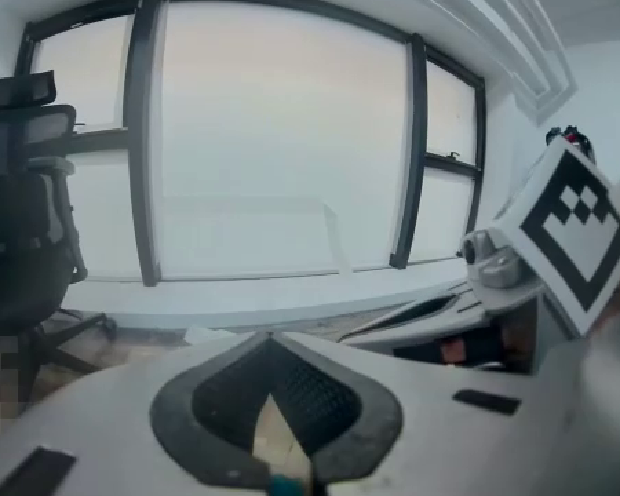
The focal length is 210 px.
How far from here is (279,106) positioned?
0.959 meters

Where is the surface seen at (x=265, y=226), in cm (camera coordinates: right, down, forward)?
(-25.5, -12.2, 116.4)

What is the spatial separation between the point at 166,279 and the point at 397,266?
1.591 meters

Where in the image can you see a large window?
(279,137)

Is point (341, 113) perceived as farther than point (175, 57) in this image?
Yes

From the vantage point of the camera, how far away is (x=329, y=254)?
1.392m

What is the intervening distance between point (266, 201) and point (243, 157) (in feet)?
0.904

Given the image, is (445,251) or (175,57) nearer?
(175,57)

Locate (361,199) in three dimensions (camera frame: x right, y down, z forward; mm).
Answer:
(341, -313, 1340)

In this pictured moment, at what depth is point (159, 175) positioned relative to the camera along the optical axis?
2.792 feet

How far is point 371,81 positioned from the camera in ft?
3.587

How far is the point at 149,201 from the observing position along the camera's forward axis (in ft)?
2.774

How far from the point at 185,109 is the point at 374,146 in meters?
1.136

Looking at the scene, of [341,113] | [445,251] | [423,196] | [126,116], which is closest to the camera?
[126,116]

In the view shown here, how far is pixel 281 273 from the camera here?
1.289 metres

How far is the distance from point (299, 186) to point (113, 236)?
3.676 feet

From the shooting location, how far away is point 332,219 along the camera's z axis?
4.303ft

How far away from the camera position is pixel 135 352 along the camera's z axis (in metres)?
0.627
